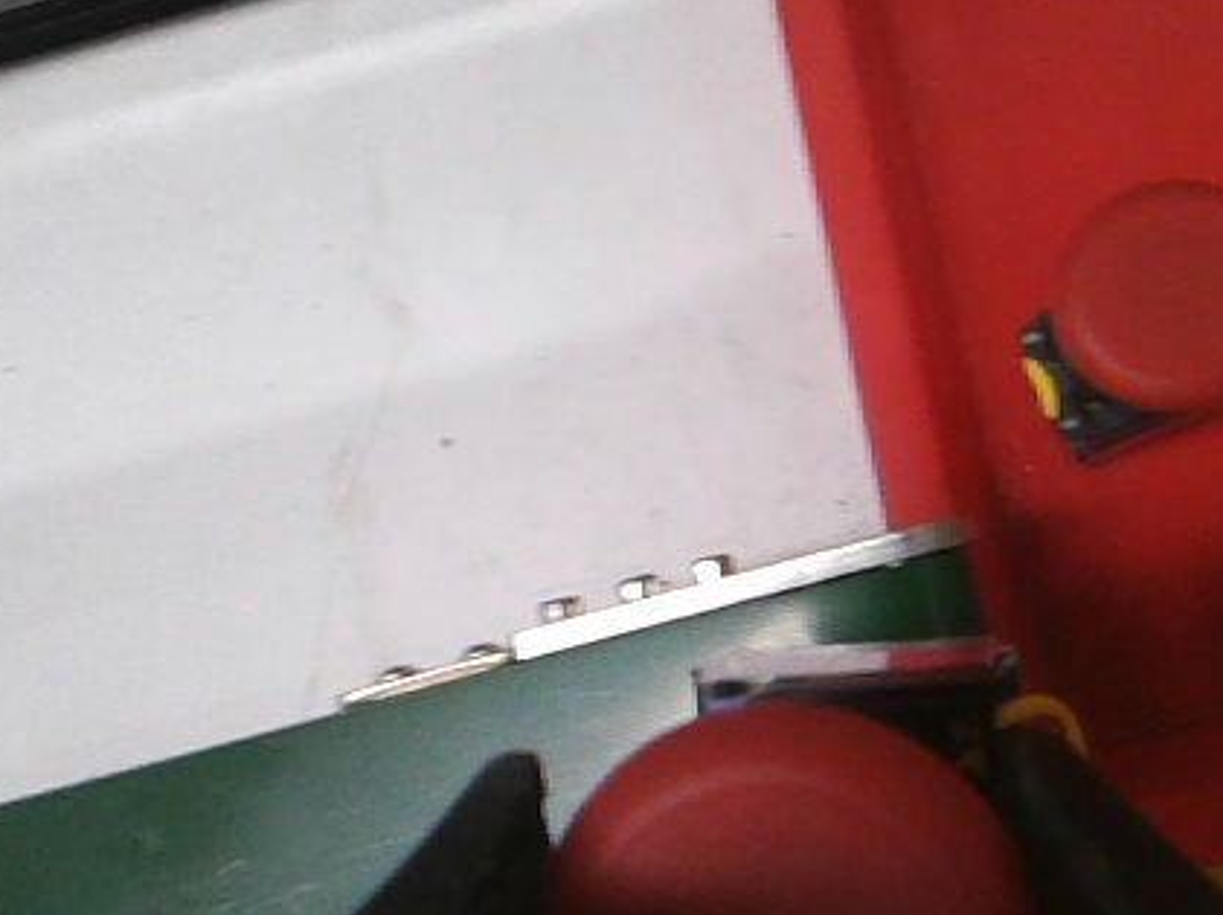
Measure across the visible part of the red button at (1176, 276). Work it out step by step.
Actual size ≈ 3.5 cm
Edges: (1153, 410), (1193, 184)
Size in pixels = √((1193 - 1153)² + (410 - 184)²) = 230 px
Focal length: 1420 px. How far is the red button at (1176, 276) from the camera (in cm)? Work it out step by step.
Depth = focal length · actual size / size in pixels = 1420 · 3.5 / 230 = 21.6 cm
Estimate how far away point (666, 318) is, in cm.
31.1
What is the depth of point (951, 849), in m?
0.091
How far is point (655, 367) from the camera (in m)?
0.310
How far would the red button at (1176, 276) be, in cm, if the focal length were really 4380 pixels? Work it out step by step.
Depth = focal length · actual size / size in pixels = 4380 · 3.5 / 230 = 66.7 cm
